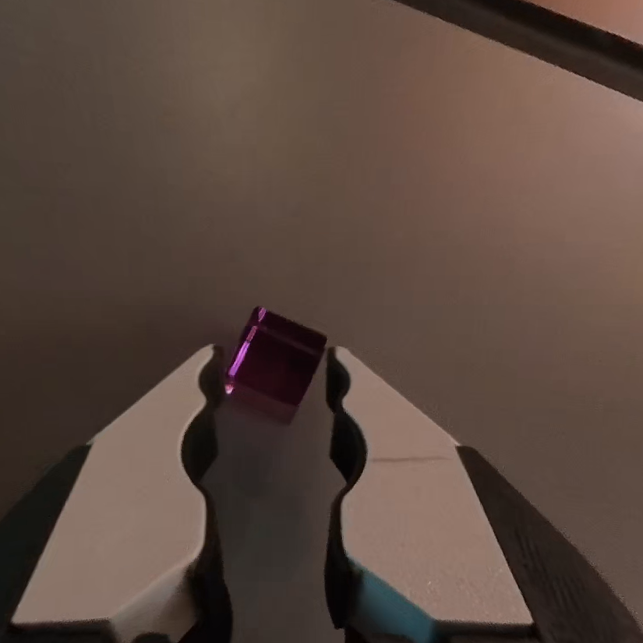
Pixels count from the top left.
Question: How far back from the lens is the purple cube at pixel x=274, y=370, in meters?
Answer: 0.141 m

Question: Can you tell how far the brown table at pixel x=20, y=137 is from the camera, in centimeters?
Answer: 18.6 cm

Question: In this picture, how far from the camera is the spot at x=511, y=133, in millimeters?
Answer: 219 mm

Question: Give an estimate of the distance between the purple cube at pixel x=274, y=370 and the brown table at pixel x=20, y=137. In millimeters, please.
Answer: 142 mm

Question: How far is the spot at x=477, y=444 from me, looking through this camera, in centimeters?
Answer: 15.7 cm

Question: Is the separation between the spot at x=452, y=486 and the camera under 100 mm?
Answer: yes

